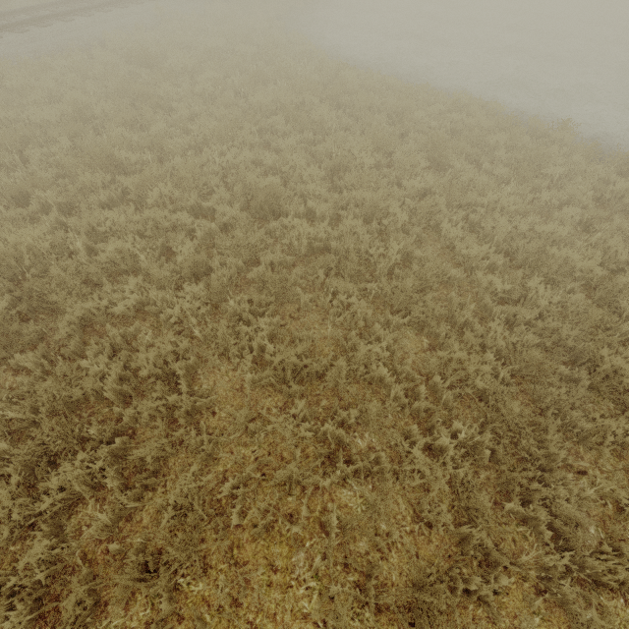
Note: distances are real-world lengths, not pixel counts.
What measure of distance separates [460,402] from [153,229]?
5.54 metres

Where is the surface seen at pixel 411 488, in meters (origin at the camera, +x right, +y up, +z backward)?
(1.08, -1.94, -3.51)

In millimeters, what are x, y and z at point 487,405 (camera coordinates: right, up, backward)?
(2116, -1109, -3836)

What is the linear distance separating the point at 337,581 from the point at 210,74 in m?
12.4

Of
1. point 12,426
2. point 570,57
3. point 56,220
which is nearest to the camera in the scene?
point 12,426

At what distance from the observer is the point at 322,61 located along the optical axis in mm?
10891

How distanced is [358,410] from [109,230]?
17.0 ft

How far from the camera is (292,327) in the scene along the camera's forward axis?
187 inches

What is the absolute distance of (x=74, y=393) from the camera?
3648 mm

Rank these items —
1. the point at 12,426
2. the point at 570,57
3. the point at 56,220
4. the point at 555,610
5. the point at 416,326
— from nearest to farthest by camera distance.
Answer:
1. the point at 555,610
2. the point at 12,426
3. the point at 416,326
4. the point at 56,220
5. the point at 570,57

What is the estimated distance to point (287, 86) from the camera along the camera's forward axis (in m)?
9.40

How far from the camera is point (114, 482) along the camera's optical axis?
10.4ft

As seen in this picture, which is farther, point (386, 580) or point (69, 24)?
point (69, 24)

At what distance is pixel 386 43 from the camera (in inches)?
589

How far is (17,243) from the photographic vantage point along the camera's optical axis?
485cm

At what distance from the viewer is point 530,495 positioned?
133 inches

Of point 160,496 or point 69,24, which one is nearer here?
point 160,496

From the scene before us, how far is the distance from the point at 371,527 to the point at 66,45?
16.8m

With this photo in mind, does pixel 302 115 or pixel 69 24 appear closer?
pixel 302 115

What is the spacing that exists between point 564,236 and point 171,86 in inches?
425

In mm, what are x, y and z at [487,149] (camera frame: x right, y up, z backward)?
(4348, 4126, -7883)

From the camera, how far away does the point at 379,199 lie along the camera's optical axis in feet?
19.9

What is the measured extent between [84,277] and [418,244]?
18.1 ft
